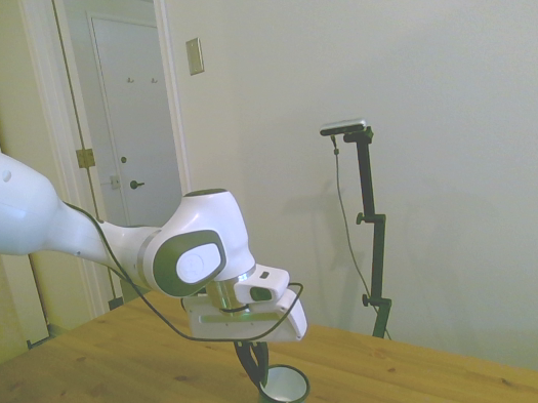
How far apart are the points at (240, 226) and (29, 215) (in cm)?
29.0
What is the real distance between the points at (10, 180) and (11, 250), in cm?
7.7
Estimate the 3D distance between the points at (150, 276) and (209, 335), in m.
0.197
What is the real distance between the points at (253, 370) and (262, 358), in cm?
3.4
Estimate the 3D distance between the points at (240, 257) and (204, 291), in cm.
10.7
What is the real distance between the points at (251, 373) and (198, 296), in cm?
16.0
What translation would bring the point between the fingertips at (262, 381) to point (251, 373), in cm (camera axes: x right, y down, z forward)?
-2.0, -1.7, -1.1
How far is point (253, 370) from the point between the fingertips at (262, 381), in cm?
3.3
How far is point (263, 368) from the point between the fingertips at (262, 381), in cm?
4.0
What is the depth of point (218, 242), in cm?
56.4
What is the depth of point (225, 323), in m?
0.665
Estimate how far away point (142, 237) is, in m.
0.591
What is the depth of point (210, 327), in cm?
68.2
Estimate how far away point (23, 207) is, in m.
0.419
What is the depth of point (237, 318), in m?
0.655
